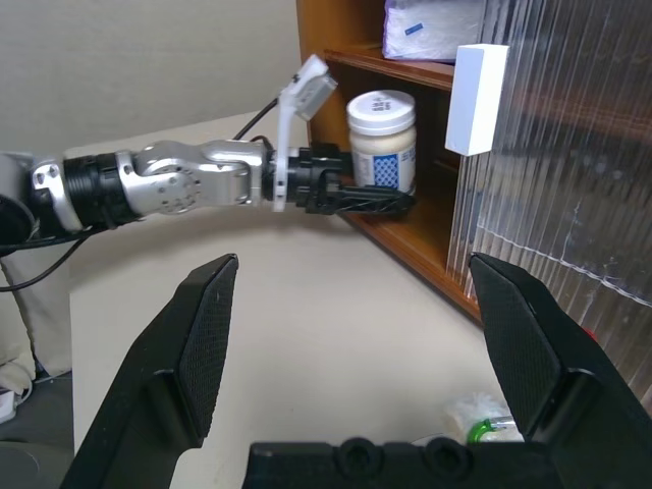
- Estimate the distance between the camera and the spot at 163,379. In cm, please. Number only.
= 6.7
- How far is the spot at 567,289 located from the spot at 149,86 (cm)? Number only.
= 91.3
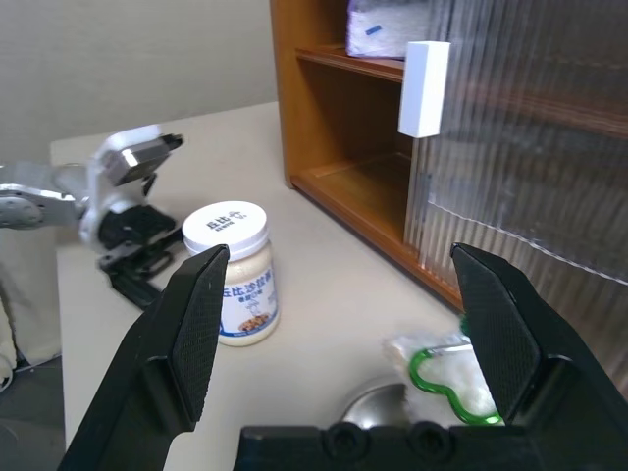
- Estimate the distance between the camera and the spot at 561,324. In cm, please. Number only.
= 7.3
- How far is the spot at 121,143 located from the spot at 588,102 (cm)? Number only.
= 28.6
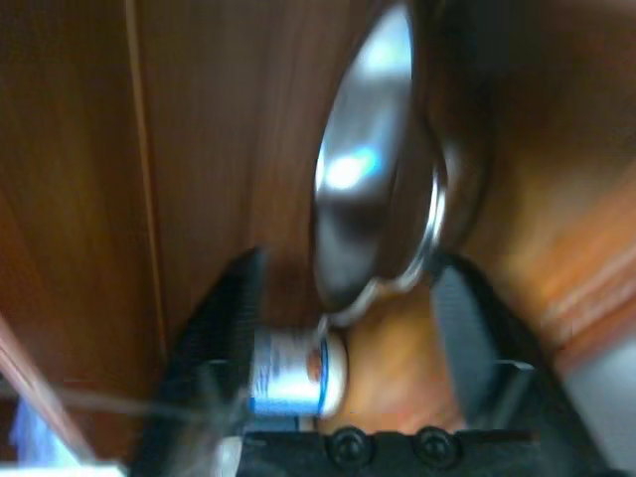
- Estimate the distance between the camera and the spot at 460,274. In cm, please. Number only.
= 9.7
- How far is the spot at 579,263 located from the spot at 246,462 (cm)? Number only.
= 9.3
